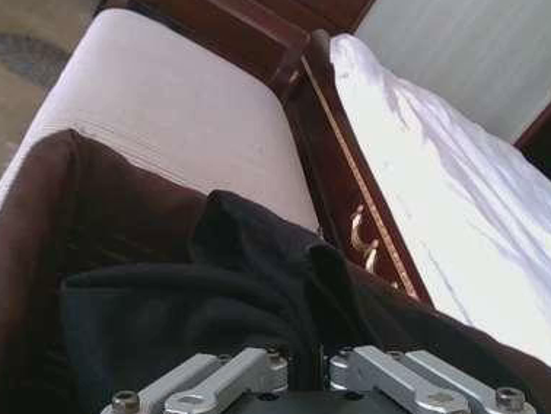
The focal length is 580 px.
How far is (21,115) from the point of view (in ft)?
5.106

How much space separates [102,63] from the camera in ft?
3.273

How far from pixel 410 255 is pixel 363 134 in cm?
35.8

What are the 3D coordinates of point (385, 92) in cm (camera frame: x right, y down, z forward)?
(21.7, -22.6, 114.3)

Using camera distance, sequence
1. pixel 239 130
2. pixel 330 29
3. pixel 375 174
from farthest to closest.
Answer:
pixel 330 29
pixel 239 130
pixel 375 174

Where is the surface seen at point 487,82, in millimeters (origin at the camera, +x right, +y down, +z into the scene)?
(1350, -793, 3678)

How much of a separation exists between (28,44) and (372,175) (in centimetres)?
144.3

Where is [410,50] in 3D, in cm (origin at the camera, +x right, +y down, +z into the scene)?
(82.3, -95.6, 352.8)

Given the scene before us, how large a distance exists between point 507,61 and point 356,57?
272.7 cm

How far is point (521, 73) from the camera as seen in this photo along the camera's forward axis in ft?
12.033

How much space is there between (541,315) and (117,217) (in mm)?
466

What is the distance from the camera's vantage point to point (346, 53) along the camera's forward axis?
4.386 ft

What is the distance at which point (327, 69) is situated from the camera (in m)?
1.372

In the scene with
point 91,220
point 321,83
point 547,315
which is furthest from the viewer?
point 321,83

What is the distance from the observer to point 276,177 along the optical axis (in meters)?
1.030

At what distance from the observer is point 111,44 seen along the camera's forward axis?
108.9 cm

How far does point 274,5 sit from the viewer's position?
2819 millimetres

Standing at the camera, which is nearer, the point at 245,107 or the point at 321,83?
the point at 245,107

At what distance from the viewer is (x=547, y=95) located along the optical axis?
3758mm

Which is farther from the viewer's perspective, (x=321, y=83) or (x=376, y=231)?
(x=321, y=83)

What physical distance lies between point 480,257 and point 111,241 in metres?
0.500

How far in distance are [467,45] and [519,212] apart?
9.398 feet
